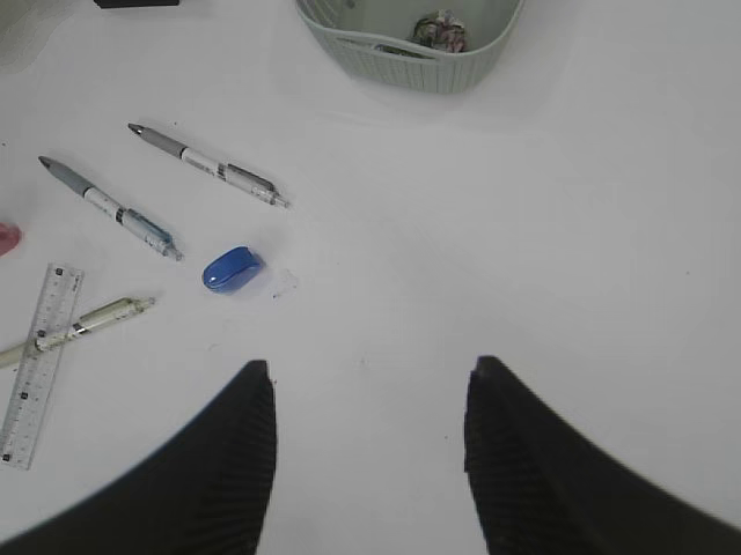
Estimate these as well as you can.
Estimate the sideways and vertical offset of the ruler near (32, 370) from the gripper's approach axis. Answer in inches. 10.1 inches left, then 7.7 inches down.
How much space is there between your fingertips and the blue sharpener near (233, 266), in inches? 12.1 inches.
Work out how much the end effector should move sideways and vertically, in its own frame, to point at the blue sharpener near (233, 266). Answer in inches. 3.6 inches left, then 4.1 inches down.
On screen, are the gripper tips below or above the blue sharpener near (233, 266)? Below.
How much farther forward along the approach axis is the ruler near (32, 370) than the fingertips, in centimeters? 27.8 centimeters.
